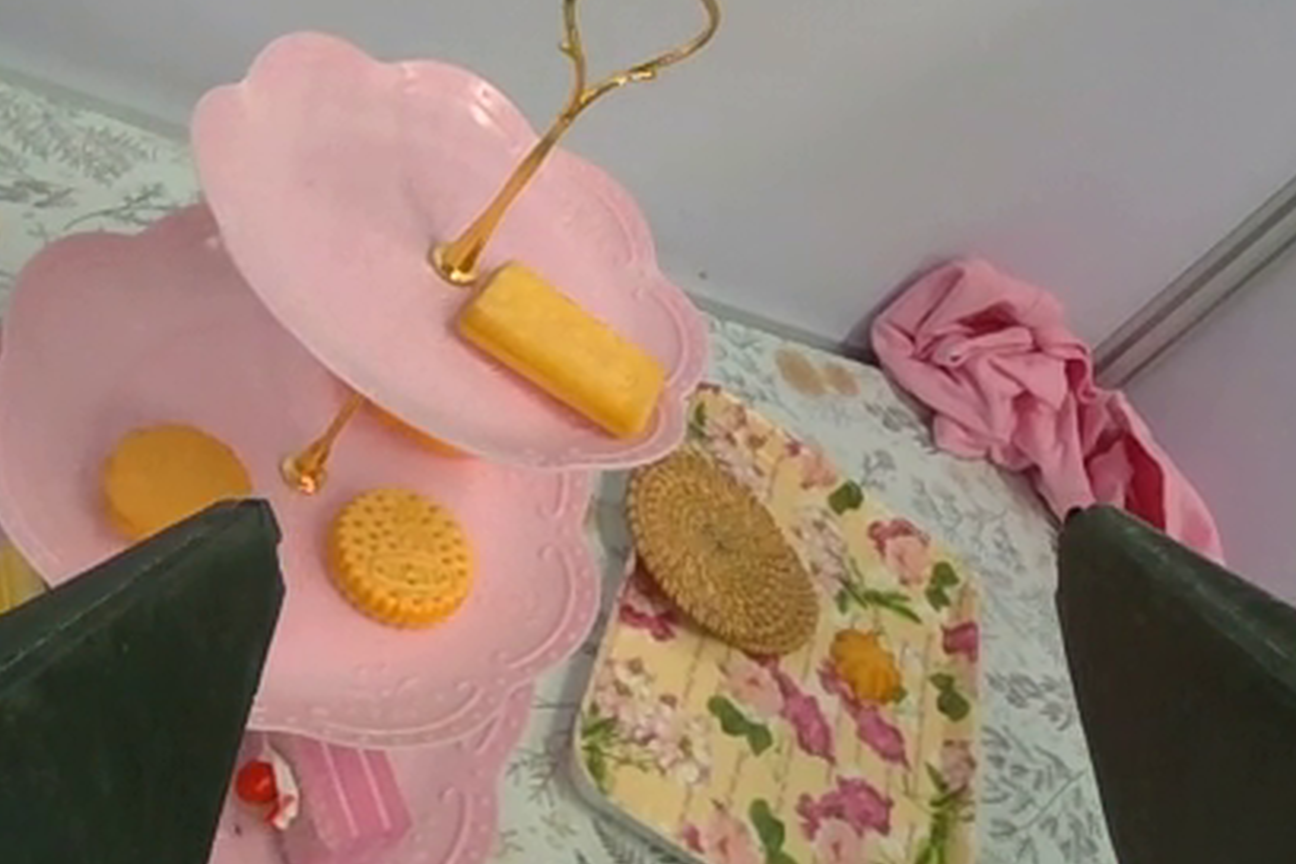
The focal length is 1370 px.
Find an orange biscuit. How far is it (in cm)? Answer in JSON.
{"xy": [173, 471], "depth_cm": 38.6}
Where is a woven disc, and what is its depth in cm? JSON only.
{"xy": [716, 551], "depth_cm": 67.9}
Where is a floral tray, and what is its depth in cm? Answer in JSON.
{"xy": [798, 786], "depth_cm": 62.5}
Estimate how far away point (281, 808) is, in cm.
44.4
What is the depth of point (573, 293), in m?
0.403
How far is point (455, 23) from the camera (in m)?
0.688
